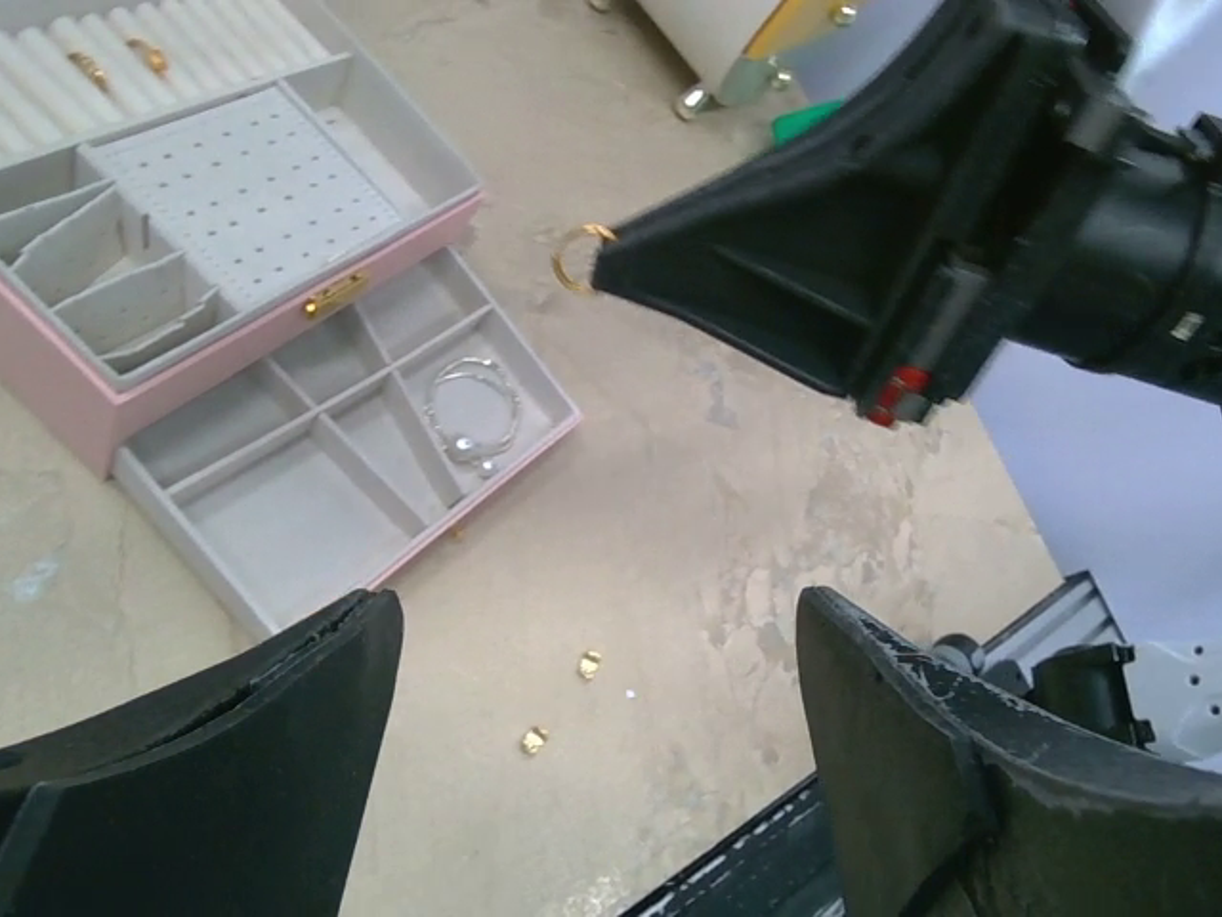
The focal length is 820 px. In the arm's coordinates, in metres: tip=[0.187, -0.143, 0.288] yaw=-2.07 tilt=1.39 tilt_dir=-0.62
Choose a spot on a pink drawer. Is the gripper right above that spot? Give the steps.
Pink drawer: pixel (128, 214)
Where the gripper would land: (266, 795)
Gap right in the image: about -0.117 m
Gap up in the image: about 0.212 m
Image right, in the arm's axes = (cos(yaw), sin(yaw)) = (cos(-2.07), sin(-2.07)) = (-0.479, -0.878)
Image up, in the arm's axes = (-sin(yaw), cos(yaw)) = (0.878, -0.479)
Move = gap right * image right + gap up * image up = -0.117 * (-0.479, -0.878) + 0.212 * (0.878, -0.479) = (0.242, 0.001) m
Goal = tip + move = (0.187, -0.143) + (0.242, 0.001) = (0.429, -0.142) m
Length of the move = sqrt(0.242^2 + 0.001^2) = 0.242 m
Lined up (within 0.02 m)? 0.242 >= 0.02, so no
